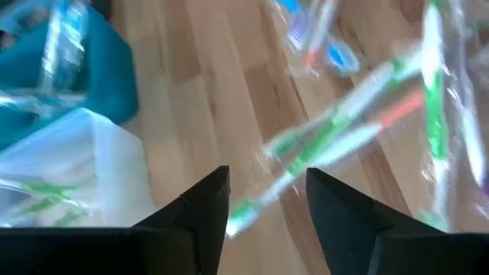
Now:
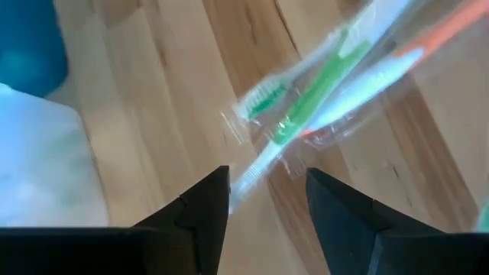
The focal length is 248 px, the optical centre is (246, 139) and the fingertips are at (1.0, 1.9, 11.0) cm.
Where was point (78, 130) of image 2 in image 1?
[140, 154]
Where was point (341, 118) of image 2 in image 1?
[333, 161]
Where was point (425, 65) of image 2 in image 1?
[384, 133]
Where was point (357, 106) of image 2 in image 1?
[343, 154]
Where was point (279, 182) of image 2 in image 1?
[290, 203]
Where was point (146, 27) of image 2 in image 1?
[203, 88]
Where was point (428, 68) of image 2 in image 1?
[386, 135]
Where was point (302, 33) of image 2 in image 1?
[310, 105]
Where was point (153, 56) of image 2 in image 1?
[205, 108]
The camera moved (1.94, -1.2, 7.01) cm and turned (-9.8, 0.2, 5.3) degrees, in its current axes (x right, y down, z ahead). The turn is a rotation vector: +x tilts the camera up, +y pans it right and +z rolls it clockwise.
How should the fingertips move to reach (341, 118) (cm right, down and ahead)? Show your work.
Same point in image 1: (333, 161)
Lens distortion: small
With the camera's turn undone = (333, 161) rotated by (9.8, -0.2, -5.3) degrees = (332, 110)
Parallax in x = 332 - 341 = -9 px, too small to triangulate
Estimated depth ≈ 13.1 cm
Right of the camera = (x - centre x) * depth / focal length = (341 - 246) * 13.1 / 248 = 5.0 cm
Down from the camera = (y - centre y) * depth / focal length = (118 - 139) * 13.1 / 248 = -1.1 cm
Offset = (right, down, depth) - fingertips = (5.0, -1.1, 13.1) - (1.0, 1.9, 11.0) = (4.0, -3.0, 2.1) cm
Between the fingers? no
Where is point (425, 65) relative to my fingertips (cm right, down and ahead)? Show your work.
Same point in image 1: (384, 133)
Lens distortion: small
With the camera's turn undone = (384, 133) rotated by (9.8, -0.2, -5.3) degrees = (383, 77)
Parallax in x = 383 - 425 = -42 px
Pixels from centre = 383 - 246 = 137 px
Depth = (focal length * move right - pixels from centre * move ahead) / parallax = (248 * 1.94 - 137 * 7.01) / (-42) = (481.12 - 960.37) / (-42) = -479.25 / (-42) = 11.4 cm
Right of the camera ≈ 8.4 cm
Down from the camera ≈ -3.5 cm
Offset = (right, down, depth) - fingertips = (8.4, -3.5, 11.4) - (1.0, 1.9, 11.0) = (7.4, -5.4, 0.4) cm
Between the fingers? no
